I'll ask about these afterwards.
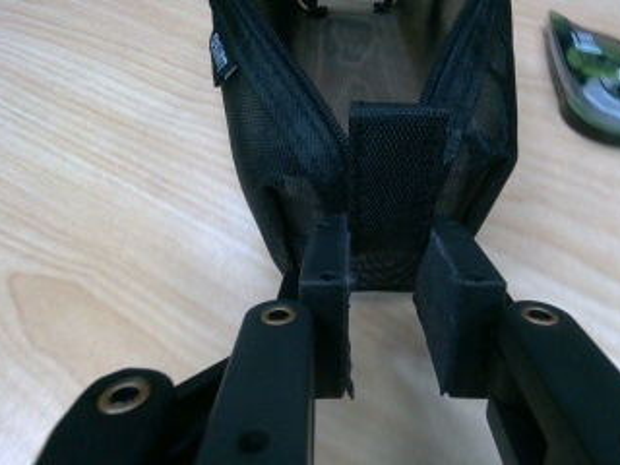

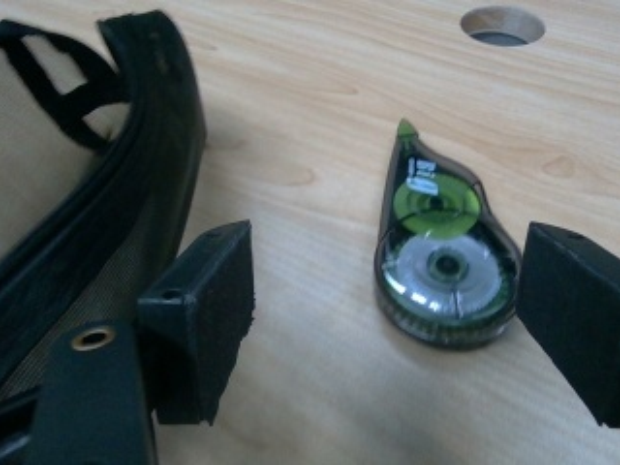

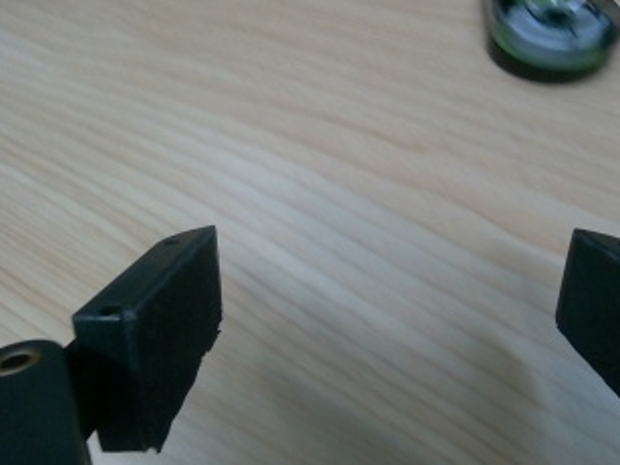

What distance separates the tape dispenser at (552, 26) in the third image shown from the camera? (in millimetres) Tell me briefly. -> Its depth is about 156 millimetres.
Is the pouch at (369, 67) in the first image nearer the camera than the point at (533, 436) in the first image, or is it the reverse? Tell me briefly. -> The point at (533, 436) in the first image is the nearer one.
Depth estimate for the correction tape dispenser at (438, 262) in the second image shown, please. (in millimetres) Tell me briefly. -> It's 133 millimetres away.
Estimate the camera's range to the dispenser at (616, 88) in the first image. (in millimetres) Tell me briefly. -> 180 millimetres, roughly.
